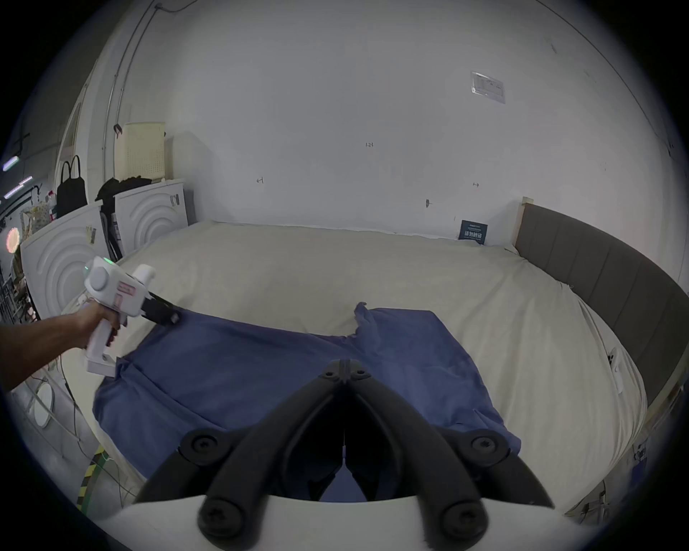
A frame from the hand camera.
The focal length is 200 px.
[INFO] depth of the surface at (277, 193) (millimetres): 1122
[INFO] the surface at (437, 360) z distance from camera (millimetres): 308
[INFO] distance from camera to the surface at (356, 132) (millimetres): 905
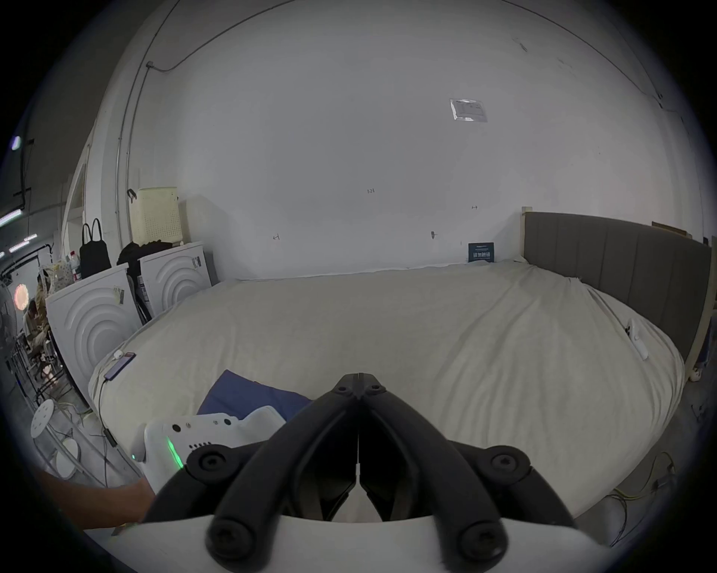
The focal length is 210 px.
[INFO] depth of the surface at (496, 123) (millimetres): 880
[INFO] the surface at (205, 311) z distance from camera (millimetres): 810
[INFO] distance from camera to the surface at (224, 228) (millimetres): 1355
